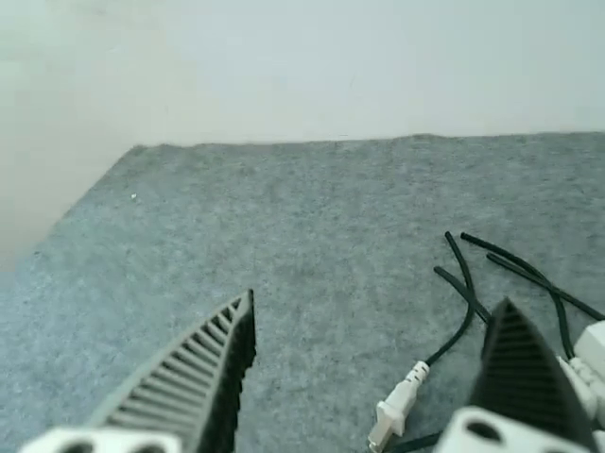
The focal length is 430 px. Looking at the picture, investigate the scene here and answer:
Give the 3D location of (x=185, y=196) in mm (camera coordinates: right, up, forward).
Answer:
(-140, 40, 522)

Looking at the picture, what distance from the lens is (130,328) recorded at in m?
0.381

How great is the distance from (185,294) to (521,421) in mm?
360

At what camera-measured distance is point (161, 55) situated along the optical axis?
574mm

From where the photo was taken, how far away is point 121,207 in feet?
1.725

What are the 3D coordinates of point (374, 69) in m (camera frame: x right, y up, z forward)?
(0.085, 0.183, 0.486)

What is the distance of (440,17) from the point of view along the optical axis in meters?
0.425

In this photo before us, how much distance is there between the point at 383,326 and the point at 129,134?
53.9 cm

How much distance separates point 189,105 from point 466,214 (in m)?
0.409

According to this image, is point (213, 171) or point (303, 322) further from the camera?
point (213, 171)

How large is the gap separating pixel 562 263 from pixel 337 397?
0.227 m

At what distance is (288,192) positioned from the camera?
0.496 meters

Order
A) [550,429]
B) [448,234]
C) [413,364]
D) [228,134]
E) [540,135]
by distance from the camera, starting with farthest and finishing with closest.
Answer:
[228,134] > [540,135] > [448,234] > [413,364] > [550,429]

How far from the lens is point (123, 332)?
37.9 cm

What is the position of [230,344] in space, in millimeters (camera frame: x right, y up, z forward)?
(-16, -27, 100)

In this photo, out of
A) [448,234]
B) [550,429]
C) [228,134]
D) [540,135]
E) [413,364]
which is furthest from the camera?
[228,134]

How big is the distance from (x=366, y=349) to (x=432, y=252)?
12.0 cm

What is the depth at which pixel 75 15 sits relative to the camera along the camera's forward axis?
0.583m

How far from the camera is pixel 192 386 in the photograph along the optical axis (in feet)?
0.290

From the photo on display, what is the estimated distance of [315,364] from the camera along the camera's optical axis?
0.326 metres

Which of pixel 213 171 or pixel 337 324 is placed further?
pixel 213 171

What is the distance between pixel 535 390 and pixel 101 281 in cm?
42.6
